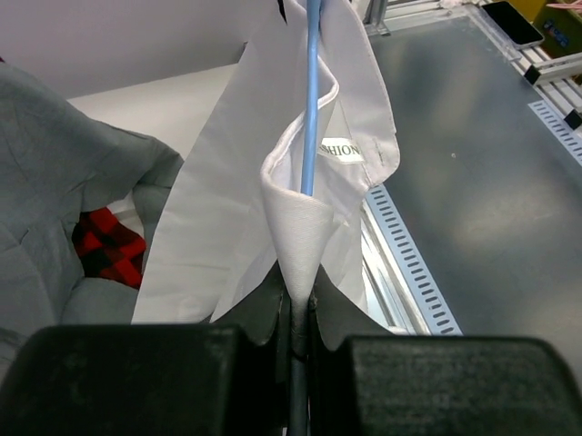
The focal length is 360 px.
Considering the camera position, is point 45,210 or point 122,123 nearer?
point 45,210

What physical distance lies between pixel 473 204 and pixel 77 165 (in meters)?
0.549

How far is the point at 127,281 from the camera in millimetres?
487

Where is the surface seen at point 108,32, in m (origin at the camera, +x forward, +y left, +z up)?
(0.630, 0.336, 0.335)

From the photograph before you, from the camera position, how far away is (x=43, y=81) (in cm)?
66.3

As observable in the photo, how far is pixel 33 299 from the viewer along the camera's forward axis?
13.97 inches

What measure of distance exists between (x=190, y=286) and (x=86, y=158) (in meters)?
0.190

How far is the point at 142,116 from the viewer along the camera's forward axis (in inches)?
25.71

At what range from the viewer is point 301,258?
0.322ft

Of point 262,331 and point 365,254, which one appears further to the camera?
point 365,254

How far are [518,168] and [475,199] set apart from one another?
109 mm

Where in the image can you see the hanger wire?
(312,109)

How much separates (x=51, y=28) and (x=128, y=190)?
34.0 cm

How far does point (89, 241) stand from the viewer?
503 millimetres

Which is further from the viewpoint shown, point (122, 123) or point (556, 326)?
point (122, 123)

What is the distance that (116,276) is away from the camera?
0.480 metres

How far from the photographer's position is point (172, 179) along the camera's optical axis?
576mm

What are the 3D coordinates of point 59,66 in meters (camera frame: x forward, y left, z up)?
(0.652, 0.438, 0.282)
